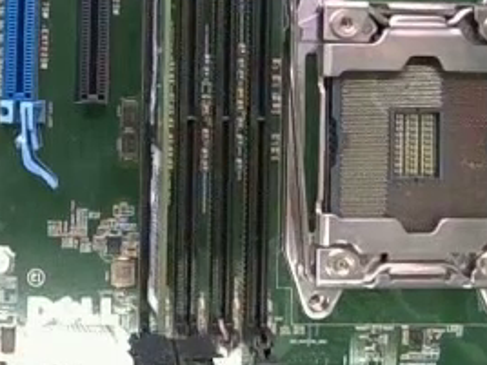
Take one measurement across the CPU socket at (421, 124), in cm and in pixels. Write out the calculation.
True size ≈ 8.3 cm
Edges: (420, 287), (423, 3)
Apparent size = √((423 − 420)² + (287 − 3)²) = 284 px
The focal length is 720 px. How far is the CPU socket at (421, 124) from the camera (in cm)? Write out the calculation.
Distance from the camera = focal length × true size ÷ apparent size = 720 × 8.3 ÷ 284 = 21.0 cm
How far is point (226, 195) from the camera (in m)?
0.210
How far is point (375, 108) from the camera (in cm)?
21.1
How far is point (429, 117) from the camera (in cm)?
21.2
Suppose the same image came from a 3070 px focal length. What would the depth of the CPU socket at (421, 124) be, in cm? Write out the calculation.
Distance from the camera = focal length × true size ÷ apparent size = 3070 × 8.3 ÷ 284 = 89.7 cm
